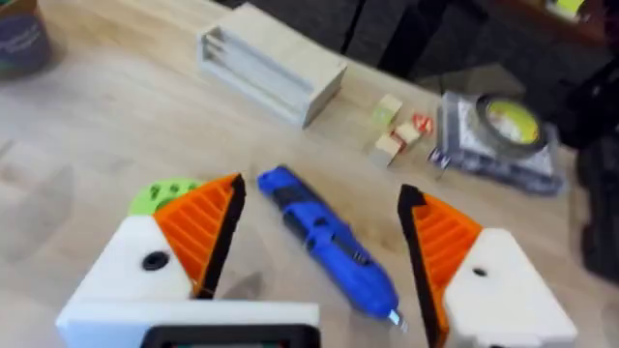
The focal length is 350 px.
Query: Across, is the blue screwdriver bigger than 2 centimetres? Answer yes or no.
Result: yes
Query: At what distance from the camera does the tape roll appear (centimeters)?
Result: 54.5
Query: What's the physical length of the blue screwdriver (centimeters)?
Result: 21.2
